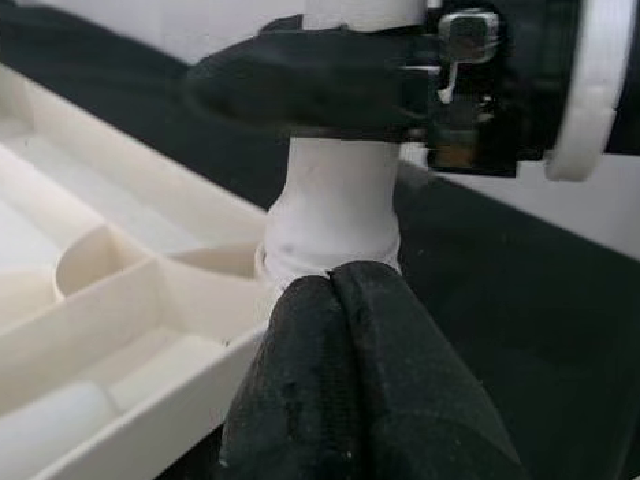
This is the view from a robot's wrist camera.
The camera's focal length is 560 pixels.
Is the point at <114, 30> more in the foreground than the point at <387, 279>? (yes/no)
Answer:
No
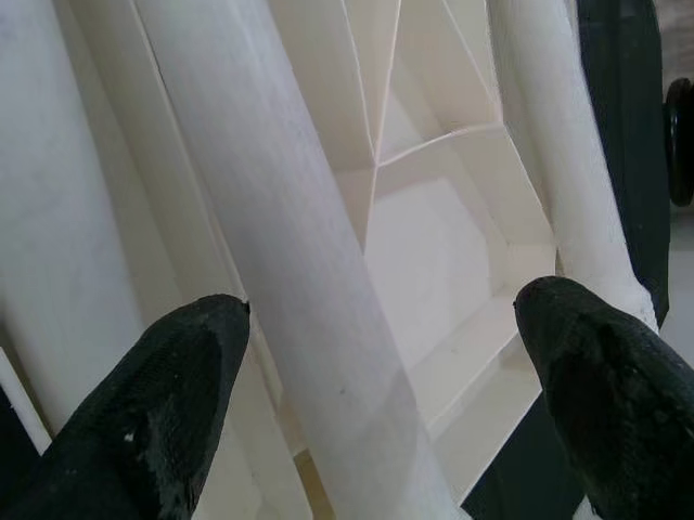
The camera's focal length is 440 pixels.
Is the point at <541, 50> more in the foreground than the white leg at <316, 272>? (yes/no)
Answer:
No
